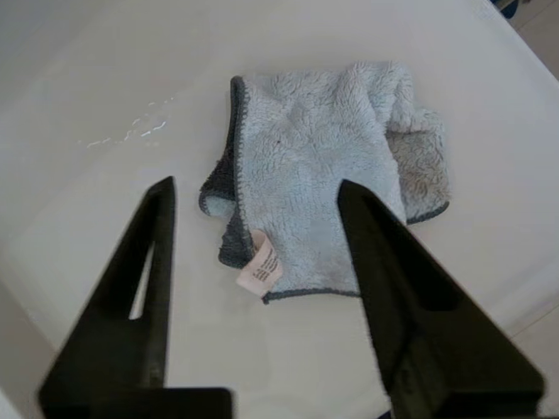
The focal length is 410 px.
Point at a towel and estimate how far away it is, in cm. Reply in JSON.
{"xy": [324, 181], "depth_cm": 21.6}
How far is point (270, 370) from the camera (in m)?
0.282
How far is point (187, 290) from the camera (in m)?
0.288
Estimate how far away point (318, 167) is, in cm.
21.8
